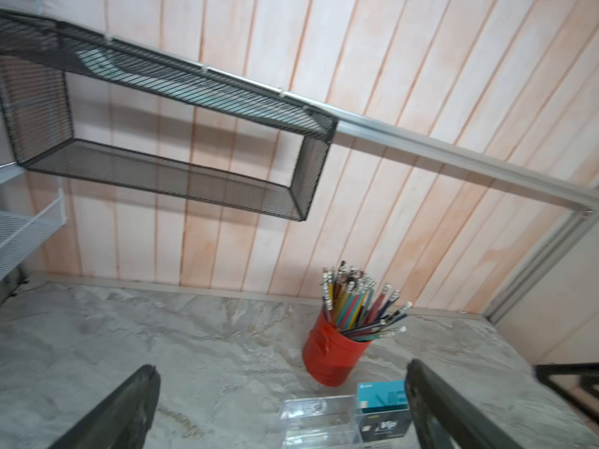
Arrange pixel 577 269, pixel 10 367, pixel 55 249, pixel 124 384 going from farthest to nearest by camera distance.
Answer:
pixel 577 269
pixel 55 249
pixel 10 367
pixel 124 384

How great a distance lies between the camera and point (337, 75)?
0.422m

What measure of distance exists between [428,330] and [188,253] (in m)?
0.605

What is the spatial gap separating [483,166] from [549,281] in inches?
17.73

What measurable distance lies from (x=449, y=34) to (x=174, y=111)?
18.00 inches

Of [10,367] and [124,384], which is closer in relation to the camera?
[124,384]

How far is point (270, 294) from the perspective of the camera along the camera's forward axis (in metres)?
0.604

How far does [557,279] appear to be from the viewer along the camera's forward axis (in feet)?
2.320

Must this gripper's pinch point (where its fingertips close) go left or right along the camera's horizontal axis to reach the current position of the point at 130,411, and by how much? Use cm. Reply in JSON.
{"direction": "left", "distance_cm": 4.3}

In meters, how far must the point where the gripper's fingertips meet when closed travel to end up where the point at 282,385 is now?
0.375

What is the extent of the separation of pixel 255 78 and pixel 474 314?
0.862 metres

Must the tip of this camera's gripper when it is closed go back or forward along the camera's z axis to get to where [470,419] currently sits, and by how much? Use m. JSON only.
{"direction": "back", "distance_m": 0.026}

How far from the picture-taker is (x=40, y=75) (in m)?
0.270

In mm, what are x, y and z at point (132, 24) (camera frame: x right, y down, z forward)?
(-226, -252, 328)

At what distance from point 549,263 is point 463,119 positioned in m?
0.489

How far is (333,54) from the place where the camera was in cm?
40.6

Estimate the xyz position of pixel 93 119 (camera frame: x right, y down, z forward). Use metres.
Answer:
(-0.315, -0.149, 0.363)

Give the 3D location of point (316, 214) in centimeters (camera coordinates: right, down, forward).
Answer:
(3.2, -1.9, 53.5)

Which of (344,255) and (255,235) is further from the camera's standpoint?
(344,255)

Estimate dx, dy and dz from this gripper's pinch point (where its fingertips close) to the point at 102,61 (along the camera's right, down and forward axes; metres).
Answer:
(-0.182, -0.199, 0.138)

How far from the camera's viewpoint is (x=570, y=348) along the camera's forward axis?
2.180ft

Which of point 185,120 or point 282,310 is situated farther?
point 282,310

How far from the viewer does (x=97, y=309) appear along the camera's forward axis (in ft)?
1.335

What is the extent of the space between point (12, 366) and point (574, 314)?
1124mm

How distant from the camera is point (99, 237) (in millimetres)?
445

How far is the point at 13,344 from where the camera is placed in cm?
32.5

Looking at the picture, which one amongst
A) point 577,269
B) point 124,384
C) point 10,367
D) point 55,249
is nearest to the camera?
point 124,384
